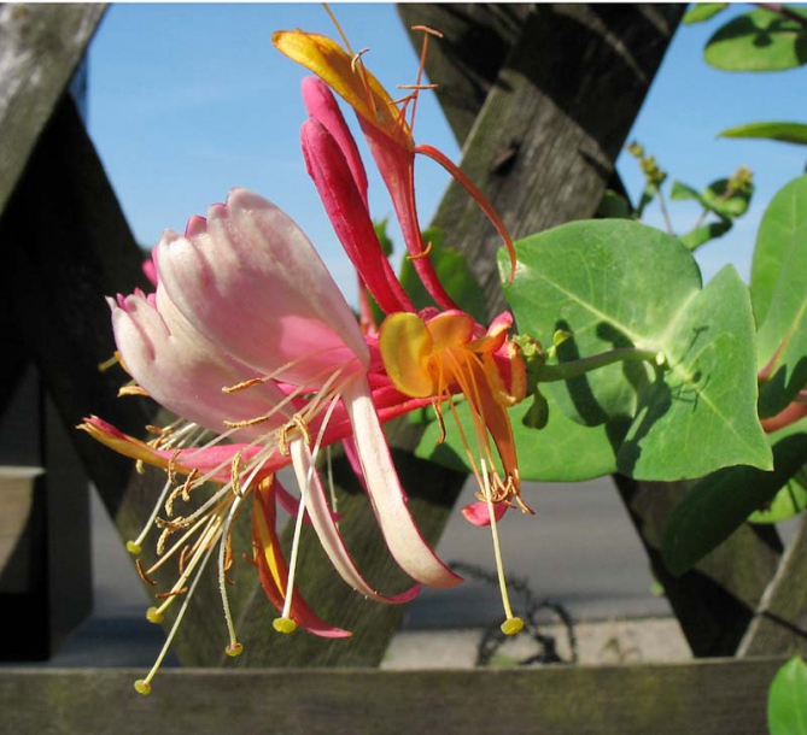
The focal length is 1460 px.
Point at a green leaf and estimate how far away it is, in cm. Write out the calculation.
Location: (651, 318)
Edges: (548, 231), (765, 468)
Apparent span = sqrt((765 - 548)^2 + (468 - 231)^2) = 321 px
Actual span: about 5.2 cm
Distance = focal length * actual span / apparent span = 1460 * 5.2 / 321 = 23.7 cm
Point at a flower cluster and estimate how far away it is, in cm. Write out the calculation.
Location: (308, 364)
Edges: (235, 653), (356, 56)
Apparent span = sqrt((356 - 235)^2 + (653 - 56)^2) = 609 px
Actual span: about 8.2 cm
Distance = focal length * actual span / apparent span = 1460 * 8.2 / 609 = 19.7 cm
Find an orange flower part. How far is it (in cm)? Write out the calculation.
Location: (468, 374)
Edges: (413, 313), (531, 511)
Apparent span = sqrt((531 - 413)^2 + (511 - 313)^2) = 230 px
Actual span: about 3.1 cm
Distance = focal length * actual span / apparent span = 1460 * 3.1 / 230 = 19.7 cm
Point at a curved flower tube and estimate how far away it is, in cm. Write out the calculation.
Location: (382, 137)
Edges: (303, 31), (455, 306)
Apparent span = sqrt((455 - 303)^2 + (306 - 31)^2) = 314 px
Actual span: about 4.3 cm
Distance = focal length * actual span / apparent span = 1460 * 4.3 / 314 = 20.0 cm
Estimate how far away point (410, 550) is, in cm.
18.2
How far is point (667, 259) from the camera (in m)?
0.238
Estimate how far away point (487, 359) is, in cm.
20.0
